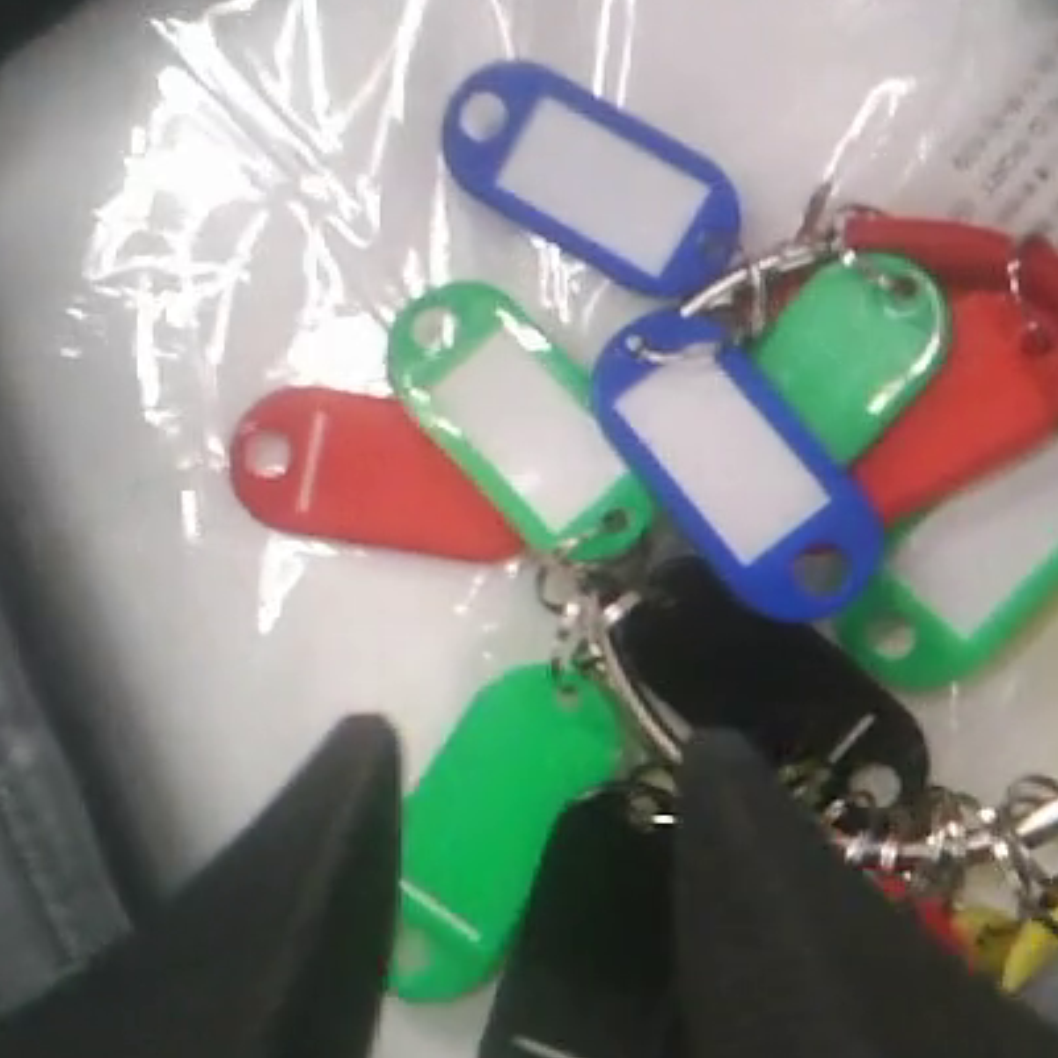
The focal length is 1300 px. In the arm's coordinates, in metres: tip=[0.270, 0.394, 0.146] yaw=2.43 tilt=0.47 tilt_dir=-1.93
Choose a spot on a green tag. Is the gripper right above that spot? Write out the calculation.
Green tag: at (492, 824)
Where the gripper would land: (596, 752)
Offset right in the picture ≈ -0.014 m
Offset up in the picture ≈ -0.010 m
Picture right, in the arm's axes = (cos(yaw), sin(yaw)) = (cos(2.43), sin(2.43)) = (-0.757, 0.653)
Picture up, in the arm's axes = (-sin(yaw), cos(yaw)) = (-0.653, -0.757)
Move = offset right × picture right + offset up × picture up = -0.014 × (-0.757, 0.653) + (-0.010) × (-0.653, -0.757) = (0.017, -0.002) m
Goal = tip + move = (0.270, 0.394) + (0.017, -0.002) = (0.287, 0.392) m
Distance to move = √(0.017² + (-0.002)²) = 0.017 m
Lined up (within 0.02 m)? 0.017 < 0.02, so yes
